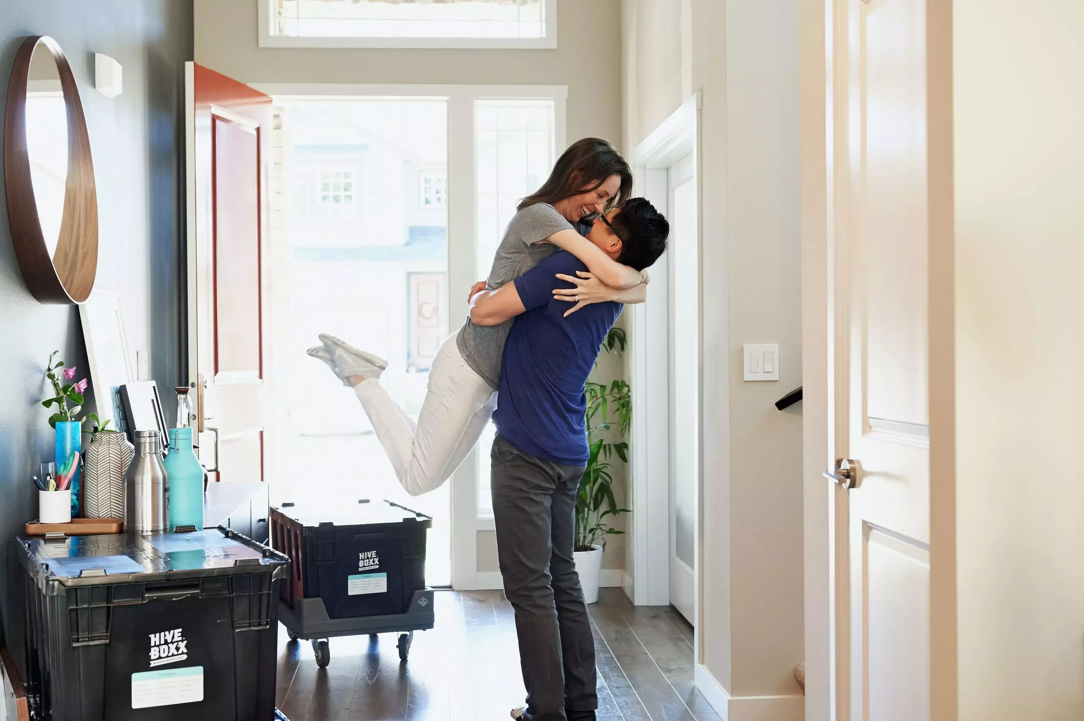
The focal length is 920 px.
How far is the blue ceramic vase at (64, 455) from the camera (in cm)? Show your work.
Endpoints: (75, 420), (73, 516)
Physical size ≈ 24.3 cm
Size in pixels = √((75 - 73)² + (516 - 420)²) = 96 px
Depth = focal length × physical size / size in pixels = 920 × 24.3 / 96 = 232.9 cm
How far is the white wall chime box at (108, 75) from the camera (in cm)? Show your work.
Endpoints: (107, 55), (108, 98)
Physical size ≈ 13.7 cm
Size in pixels = √((108 - 107)² + (98 - 55)²) = 43 px
Depth = focal length × physical size / size in pixels = 920 × 13.7 / 43 = 293.1 cm
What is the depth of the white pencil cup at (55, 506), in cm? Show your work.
Endpoints: (55, 490), (55, 523)
Physical size ≈ 8.1 cm
Size in pixels = 523 - 490 = 33 px
Depth = focal length × physical size / size in pixels = 920 × 8.1 / 33 = 225.8 cm
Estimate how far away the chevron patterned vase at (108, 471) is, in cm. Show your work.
Endpoints: (112, 430), (99, 518)
Physical size ≈ 22.6 cm
Size in pixels = √((112 - 99)² + (518 - 430)²) = 89 px
Depth = focal length × physical size / size in pixels = 920 × 22.6 / 89 = 233.6 cm
